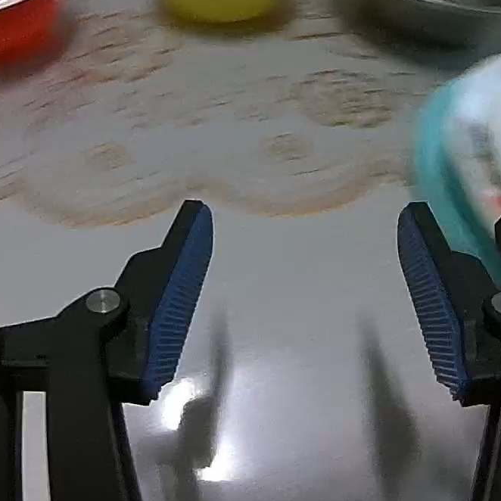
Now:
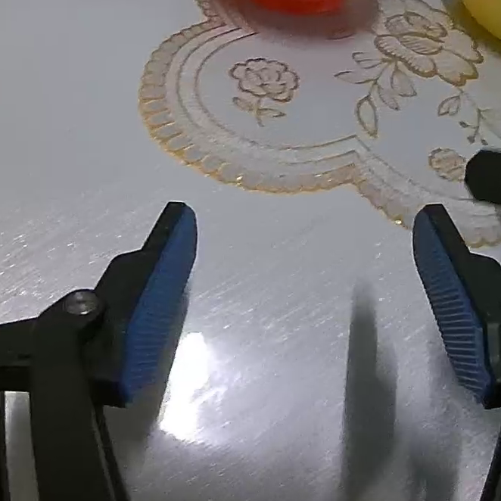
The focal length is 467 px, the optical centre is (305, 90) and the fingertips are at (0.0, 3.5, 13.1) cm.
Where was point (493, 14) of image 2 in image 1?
[182, 1]
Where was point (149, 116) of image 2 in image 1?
out of view
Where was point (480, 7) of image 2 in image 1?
out of view
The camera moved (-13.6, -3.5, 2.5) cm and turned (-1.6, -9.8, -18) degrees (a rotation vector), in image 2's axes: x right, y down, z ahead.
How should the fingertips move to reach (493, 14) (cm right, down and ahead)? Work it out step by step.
Match in image 1: (182, 1)
Lens distortion: too large to triangulate
Depth by eye: about 29.6 cm
Right of the camera: about 12.7 cm
Down from the camera: about -5.1 cm
From the fingertips = (right, down, depth) - fingertips = (12.7, -5.1, 29.6) - (0.0, 3.5, 13.1) = (12.7, -8.6, 16.5) cm
Would closing now pinch that exact spot? no
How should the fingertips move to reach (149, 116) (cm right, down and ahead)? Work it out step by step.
Match in image 1: out of view, so can't triangulate
Depth by eye: about 19.1 cm
Right of the camera: about -6.6 cm
Down from the camera: about 1.1 cm
From the fingertips = (right, down, depth) - fingertips = (-6.6, 1.1, 19.1) - (0.0, 3.5, 13.1) = (-6.6, -2.4, 6.0) cm
Would closing now pinch that exact spot? no
